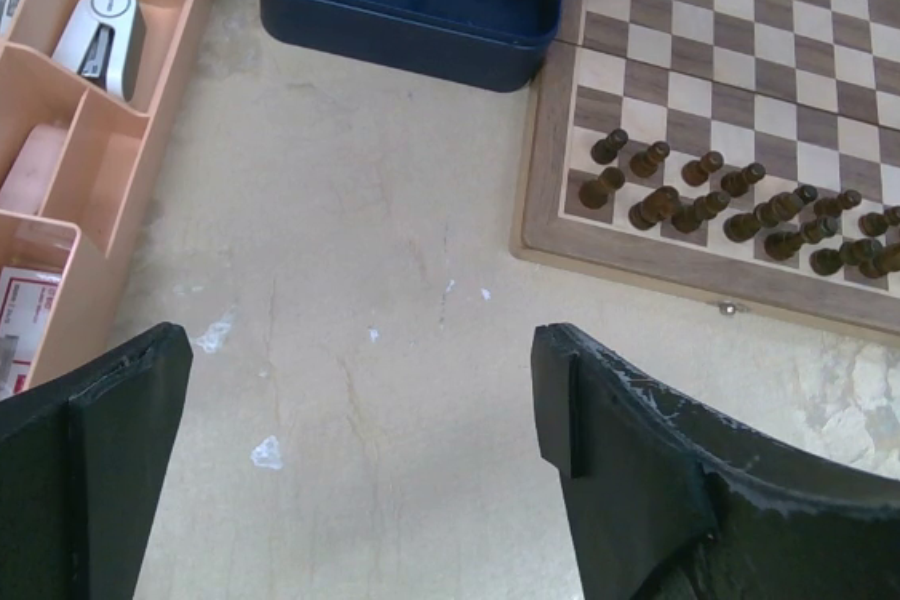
> Find the left/right offset of the blue tray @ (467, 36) relative to the tips of the gripper. Give it in millimeters.
45 mm right
> If we only count the gripper's forward direction, how far is the blue tray from the fingertips (millimeters)?
about 273 mm
